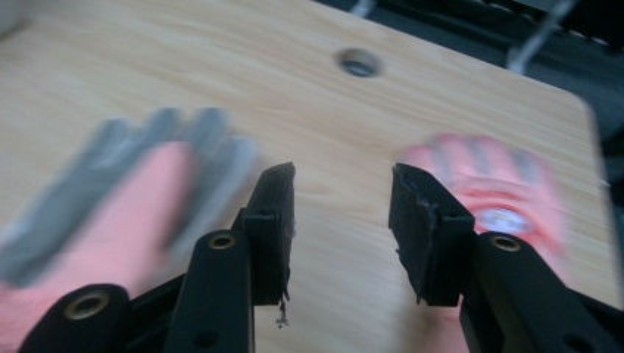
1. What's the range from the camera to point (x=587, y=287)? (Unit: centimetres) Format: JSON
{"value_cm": 23.0}
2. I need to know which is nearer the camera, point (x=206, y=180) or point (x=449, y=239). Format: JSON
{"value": "point (x=449, y=239)"}
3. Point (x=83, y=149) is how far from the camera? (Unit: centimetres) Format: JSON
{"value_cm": 23.7}
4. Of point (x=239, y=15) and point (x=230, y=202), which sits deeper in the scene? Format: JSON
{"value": "point (x=239, y=15)"}
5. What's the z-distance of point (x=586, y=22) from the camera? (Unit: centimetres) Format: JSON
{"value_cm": 158.6}
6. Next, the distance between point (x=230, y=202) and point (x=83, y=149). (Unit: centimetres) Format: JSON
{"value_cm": 12.1}
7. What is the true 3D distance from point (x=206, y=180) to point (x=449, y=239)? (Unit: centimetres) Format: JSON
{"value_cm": 17.3}
